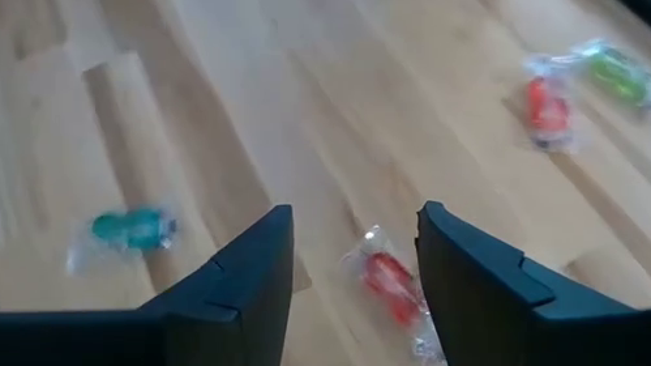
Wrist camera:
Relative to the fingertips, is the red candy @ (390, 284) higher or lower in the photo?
Lower
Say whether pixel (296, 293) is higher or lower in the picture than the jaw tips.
Lower
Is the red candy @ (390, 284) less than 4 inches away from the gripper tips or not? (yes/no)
No
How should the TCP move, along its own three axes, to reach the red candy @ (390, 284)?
Right 1.2 inches / down 4.3 inches / forward 4.4 inches
